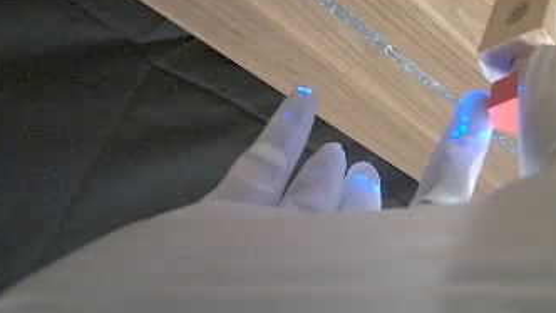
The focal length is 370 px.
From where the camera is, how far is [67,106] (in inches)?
21.90

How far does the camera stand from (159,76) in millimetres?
581

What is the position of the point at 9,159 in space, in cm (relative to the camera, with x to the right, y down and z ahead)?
(-30.4, 0.8, 53.7)

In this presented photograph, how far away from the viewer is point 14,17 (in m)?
0.556

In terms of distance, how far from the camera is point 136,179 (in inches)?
21.93

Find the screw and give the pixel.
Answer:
[503, 106]

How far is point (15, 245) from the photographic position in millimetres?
523

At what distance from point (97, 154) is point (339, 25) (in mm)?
352

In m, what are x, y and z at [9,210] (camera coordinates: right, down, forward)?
(-0.302, 0.062, 0.528)

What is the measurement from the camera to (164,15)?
0.577 meters

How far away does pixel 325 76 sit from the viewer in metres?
0.492

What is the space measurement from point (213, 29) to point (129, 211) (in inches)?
9.73

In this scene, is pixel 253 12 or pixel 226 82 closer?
pixel 253 12

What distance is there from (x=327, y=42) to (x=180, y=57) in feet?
0.815

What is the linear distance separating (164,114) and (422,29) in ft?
1.236

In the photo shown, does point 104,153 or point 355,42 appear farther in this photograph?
point 104,153

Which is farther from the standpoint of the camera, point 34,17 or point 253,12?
point 34,17

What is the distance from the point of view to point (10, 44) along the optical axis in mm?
553
